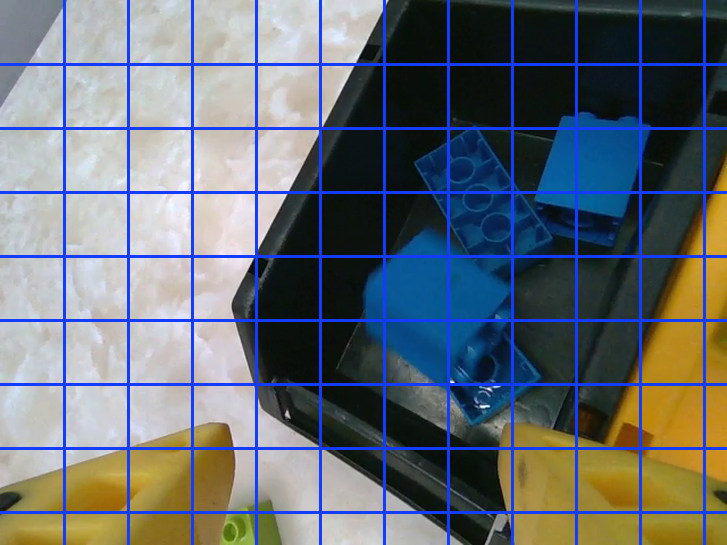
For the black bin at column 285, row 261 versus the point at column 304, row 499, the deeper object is the point at column 304, row 499.
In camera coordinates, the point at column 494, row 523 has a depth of one hundred thirty-eight millimetres.
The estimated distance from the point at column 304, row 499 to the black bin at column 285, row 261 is one hundred twenty-one millimetres.
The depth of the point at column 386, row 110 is one hundred seventy-eight millimetres.
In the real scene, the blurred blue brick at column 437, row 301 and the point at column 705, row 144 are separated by eighty-four millimetres, point to point.
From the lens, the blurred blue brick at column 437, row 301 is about one hundred fifty-one millimetres away.
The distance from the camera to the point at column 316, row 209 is one hundred sixty-four millimetres.
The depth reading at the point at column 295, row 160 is two hundred sixty-nine millimetres.
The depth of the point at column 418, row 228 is two hundred twenty-three millimetres.
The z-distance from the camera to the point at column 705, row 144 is one hundred thirteen millimetres.
